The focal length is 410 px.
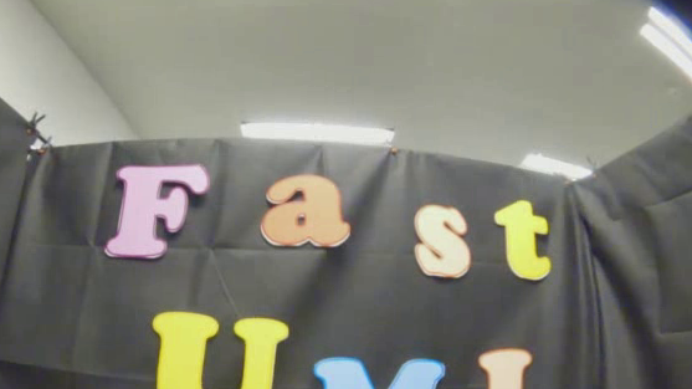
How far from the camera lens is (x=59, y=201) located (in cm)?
98.5

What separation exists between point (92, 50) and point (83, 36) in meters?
0.15

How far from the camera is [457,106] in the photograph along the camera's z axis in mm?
2895

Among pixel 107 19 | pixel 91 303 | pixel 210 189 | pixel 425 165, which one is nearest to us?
pixel 91 303

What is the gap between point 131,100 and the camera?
271.4cm

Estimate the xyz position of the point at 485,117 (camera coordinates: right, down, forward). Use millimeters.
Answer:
(1132, -733, 2961)

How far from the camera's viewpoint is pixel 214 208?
1027 millimetres

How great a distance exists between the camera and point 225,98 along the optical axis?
2.82 meters

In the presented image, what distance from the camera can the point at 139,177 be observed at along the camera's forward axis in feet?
3.46

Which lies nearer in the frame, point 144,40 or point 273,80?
point 144,40

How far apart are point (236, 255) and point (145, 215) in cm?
29.7

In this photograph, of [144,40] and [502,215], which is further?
[144,40]

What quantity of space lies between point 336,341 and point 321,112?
7.836ft

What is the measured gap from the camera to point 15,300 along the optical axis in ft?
2.56

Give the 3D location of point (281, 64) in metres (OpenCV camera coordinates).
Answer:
(-0.348, -1.009, 2.547)

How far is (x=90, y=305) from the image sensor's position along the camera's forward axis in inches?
32.40

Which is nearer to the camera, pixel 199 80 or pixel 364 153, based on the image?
pixel 364 153

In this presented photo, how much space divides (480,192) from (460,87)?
5.946ft

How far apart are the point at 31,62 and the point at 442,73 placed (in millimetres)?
2560

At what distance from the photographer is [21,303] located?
780mm

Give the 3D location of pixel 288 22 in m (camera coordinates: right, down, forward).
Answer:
(-0.229, -1.208, 2.234)

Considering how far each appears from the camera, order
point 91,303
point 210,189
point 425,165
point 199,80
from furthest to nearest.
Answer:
point 199,80, point 425,165, point 210,189, point 91,303

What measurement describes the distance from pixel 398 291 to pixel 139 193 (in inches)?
30.53
